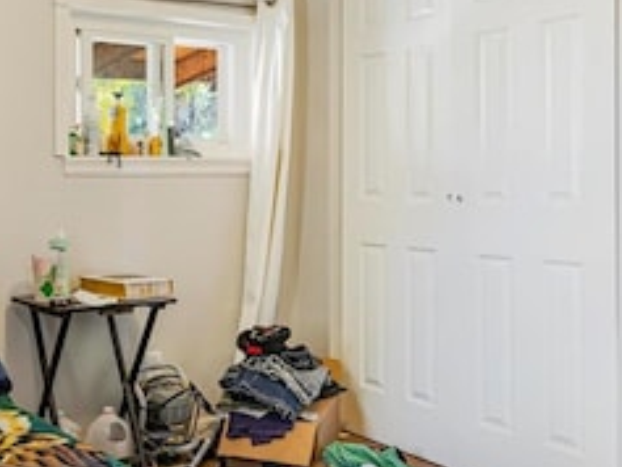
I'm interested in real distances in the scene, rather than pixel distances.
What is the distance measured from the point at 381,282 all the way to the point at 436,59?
93 cm

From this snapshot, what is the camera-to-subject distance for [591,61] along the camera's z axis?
281cm

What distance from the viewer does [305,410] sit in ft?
10.8

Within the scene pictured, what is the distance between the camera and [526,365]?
3.07m

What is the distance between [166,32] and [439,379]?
1797mm

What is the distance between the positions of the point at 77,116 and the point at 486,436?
6.41 ft

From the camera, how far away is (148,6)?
3315 millimetres

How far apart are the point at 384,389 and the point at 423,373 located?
230 mm

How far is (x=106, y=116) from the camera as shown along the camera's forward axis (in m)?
3.30

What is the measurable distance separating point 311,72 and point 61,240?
1.44 metres

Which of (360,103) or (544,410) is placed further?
(360,103)

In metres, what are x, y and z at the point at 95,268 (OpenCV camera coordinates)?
(-0.86, 0.14, 3.19)

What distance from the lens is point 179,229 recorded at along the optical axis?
3.47 m

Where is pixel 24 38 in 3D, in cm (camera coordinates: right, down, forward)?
(-107, -73, 296)

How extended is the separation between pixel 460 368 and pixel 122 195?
146 centimetres

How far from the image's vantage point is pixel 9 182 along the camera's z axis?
2.93 metres

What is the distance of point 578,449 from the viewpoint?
2930 mm

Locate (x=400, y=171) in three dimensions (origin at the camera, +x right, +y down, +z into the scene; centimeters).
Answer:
(34, -25, 343)

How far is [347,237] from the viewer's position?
3.67m
